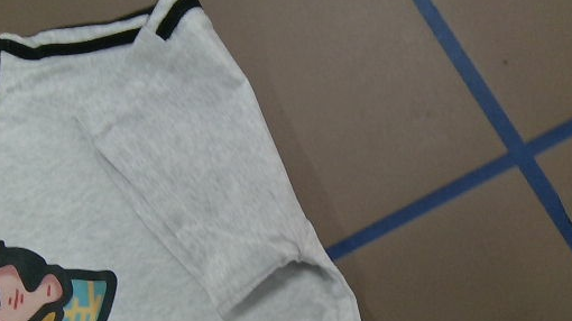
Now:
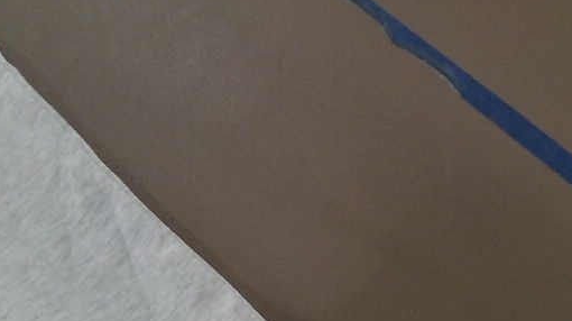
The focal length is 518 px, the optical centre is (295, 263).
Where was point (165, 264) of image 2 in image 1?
out of view
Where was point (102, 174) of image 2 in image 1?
out of view
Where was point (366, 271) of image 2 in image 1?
out of view
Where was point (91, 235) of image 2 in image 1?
out of view
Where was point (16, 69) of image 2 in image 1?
out of view
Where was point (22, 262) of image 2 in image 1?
out of view
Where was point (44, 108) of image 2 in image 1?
out of view
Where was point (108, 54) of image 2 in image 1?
out of view
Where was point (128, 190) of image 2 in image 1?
out of view
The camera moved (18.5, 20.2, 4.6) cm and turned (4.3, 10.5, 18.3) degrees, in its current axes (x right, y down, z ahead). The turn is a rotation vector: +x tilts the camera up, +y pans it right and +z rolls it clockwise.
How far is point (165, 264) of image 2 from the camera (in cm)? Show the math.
In image 1: out of view, so can't triangulate
Depth by eye ~ 22.6 cm
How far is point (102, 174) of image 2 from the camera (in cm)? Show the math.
In image 1: out of view, so can't triangulate
Depth by eye ~ 23.8 cm
